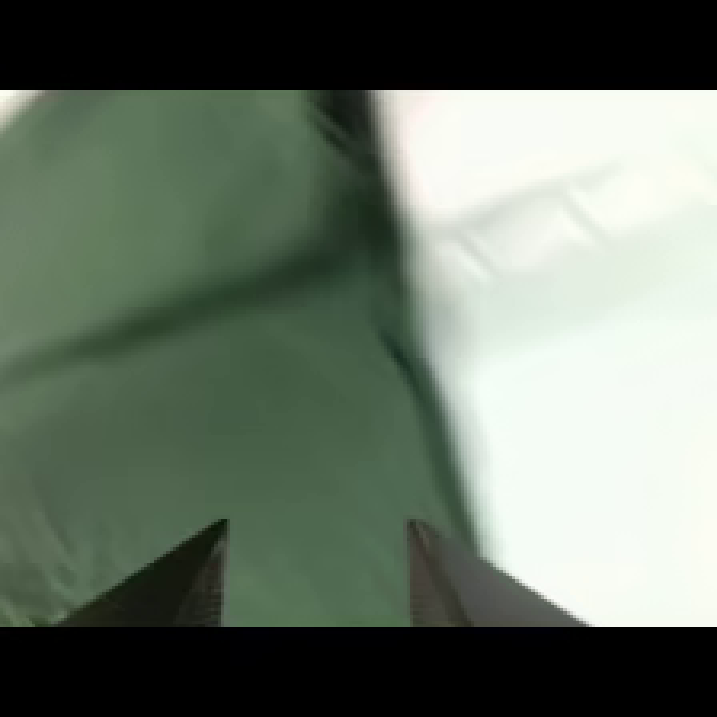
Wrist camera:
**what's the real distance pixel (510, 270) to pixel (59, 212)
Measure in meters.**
Around 0.274 m

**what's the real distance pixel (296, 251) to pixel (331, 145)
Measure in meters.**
Around 0.044 m

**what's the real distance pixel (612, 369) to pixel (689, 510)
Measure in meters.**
Around 0.046 m

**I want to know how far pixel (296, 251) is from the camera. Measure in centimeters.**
Around 29.5 cm

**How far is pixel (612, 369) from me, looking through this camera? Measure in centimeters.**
Around 21.9 cm

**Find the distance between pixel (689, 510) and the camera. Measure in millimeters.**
Around 214 mm

